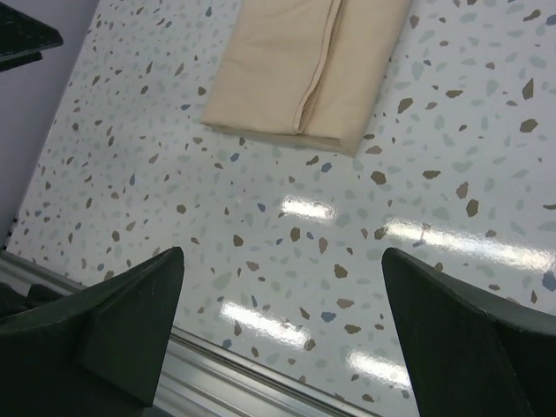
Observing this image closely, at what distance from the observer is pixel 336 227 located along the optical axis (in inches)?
17.44

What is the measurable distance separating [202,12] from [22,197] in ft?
1.776

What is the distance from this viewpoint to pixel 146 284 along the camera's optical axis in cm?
11.0

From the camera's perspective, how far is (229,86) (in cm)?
52.6

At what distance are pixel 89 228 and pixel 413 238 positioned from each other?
536 mm

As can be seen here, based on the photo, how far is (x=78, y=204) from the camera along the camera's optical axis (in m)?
0.641

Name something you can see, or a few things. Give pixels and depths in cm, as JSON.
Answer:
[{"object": "metal rail", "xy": [226, 368], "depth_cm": 45.6}]

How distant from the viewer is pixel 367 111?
439mm

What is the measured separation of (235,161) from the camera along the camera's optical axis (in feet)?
1.732

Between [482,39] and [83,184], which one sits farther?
[83,184]

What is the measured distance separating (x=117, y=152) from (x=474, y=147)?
0.569 metres

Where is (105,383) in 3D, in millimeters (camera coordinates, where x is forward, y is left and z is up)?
(86, 43, -44)

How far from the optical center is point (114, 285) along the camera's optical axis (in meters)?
0.100

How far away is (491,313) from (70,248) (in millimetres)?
692

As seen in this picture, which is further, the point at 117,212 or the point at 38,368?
the point at 117,212

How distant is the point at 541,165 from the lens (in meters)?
0.370

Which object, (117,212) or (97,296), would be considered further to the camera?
(117,212)

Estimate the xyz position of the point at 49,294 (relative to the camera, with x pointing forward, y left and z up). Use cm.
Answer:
(58.8, 38.6, -14.5)
